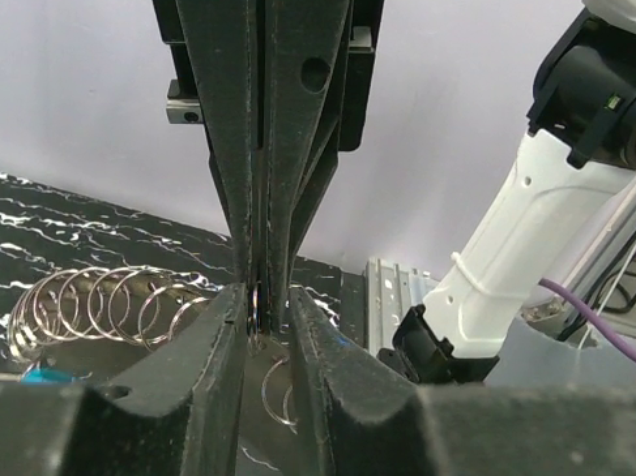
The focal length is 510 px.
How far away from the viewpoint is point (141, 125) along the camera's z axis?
0.69m

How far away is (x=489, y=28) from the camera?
0.60 metres

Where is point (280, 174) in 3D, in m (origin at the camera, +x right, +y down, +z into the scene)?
(-0.011, -0.019, 0.150)

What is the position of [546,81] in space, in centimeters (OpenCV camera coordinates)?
(15.8, -10.9, 36.8)

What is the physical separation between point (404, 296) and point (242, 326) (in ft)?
2.15

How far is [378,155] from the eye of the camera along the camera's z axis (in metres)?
0.70

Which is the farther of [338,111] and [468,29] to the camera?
[468,29]

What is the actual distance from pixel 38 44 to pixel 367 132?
0.45 meters

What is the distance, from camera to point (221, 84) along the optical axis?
0.465 feet

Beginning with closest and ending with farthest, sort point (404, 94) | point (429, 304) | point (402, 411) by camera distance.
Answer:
point (402, 411) → point (429, 304) → point (404, 94)

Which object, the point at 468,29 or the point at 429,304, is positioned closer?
the point at 429,304

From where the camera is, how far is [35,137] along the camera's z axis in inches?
28.08

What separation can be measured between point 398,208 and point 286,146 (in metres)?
0.61

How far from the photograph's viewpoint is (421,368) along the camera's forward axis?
1.555ft

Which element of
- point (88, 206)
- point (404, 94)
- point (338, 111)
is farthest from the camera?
point (88, 206)

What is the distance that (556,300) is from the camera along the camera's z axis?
31.41 inches

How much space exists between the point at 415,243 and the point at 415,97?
22.6cm

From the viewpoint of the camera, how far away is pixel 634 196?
2.274ft

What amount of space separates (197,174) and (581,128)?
508 mm

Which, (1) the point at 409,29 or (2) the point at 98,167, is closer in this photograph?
(1) the point at 409,29

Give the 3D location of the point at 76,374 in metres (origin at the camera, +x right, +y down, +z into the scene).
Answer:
(-0.226, 0.128, 0.459)

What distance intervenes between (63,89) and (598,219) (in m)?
0.76

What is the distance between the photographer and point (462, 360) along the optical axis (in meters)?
0.46
